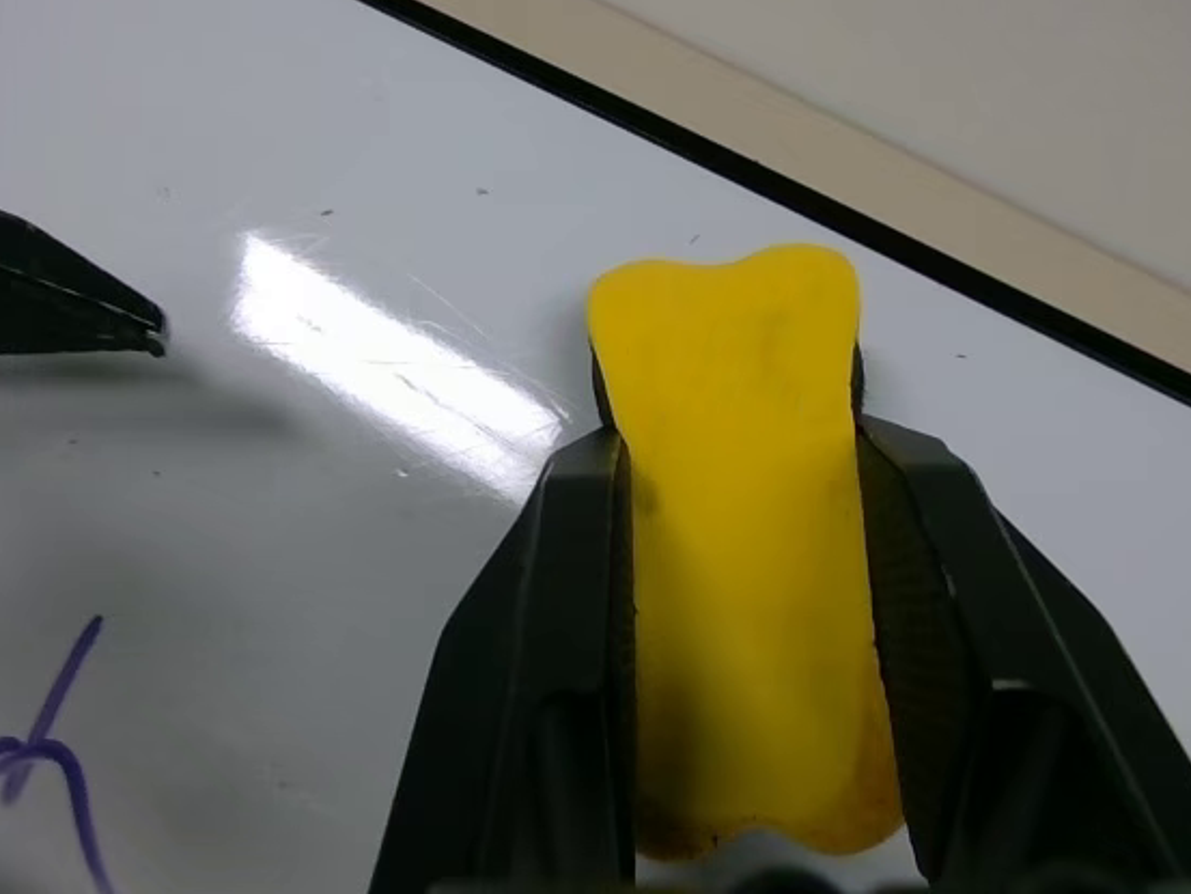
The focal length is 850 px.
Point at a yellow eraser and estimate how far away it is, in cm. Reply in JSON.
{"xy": [724, 360], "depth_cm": 10.2}
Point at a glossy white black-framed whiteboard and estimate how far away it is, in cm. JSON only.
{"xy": [371, 210], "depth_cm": 12.8}
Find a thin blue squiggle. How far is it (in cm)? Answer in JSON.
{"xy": [16, 755], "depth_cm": 10.6}
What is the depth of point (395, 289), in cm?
12.5
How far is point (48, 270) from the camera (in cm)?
10.6
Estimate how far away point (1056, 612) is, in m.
0.07
